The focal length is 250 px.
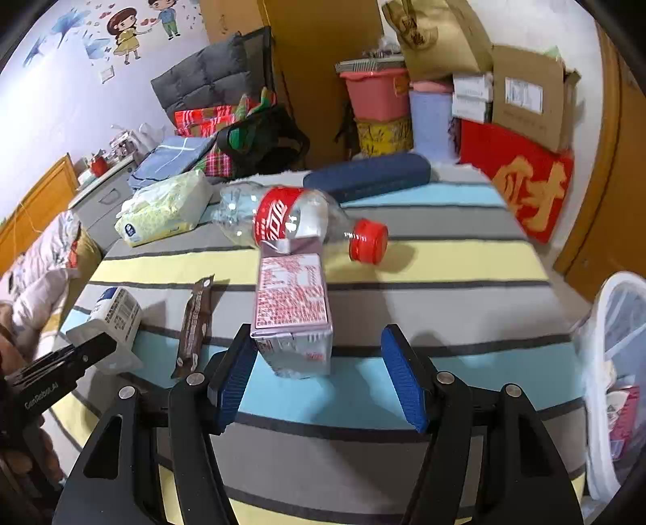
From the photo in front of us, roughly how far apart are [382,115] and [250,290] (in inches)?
33.18

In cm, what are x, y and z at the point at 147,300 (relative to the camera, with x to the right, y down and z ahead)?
(-17.7, 3.4, 21.5)

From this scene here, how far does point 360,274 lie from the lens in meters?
0.187

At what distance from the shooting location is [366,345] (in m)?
0.147

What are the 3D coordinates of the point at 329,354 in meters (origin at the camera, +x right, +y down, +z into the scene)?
(0.006, 0.042, 0.115)

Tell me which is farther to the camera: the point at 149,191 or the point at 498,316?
the point at 149,191

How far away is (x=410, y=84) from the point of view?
64.2 centimetres

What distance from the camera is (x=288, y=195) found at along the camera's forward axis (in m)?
0.182

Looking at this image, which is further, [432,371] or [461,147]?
[461,147]

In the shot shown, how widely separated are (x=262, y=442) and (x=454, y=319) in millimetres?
141

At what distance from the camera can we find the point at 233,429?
0.122 meters

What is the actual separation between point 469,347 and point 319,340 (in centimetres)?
9.8

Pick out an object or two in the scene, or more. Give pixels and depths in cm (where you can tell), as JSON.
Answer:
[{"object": "empty cola bottle", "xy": [291, 220], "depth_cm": 17.5}, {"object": "white mesh bin", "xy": [618, 380]}, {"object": "pink strawberry milk carton", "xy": [293, 307], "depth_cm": 10.9}, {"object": "dark blue case", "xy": [368, 176], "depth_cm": 25.3}]

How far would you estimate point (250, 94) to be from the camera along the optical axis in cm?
57.6

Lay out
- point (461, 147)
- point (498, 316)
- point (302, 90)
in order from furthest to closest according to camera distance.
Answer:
point (302, 90), point (461, 147), point (498, 316)

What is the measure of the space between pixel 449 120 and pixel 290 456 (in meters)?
0.897

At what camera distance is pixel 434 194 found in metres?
0.242

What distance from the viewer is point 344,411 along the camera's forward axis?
12.1 centimetres
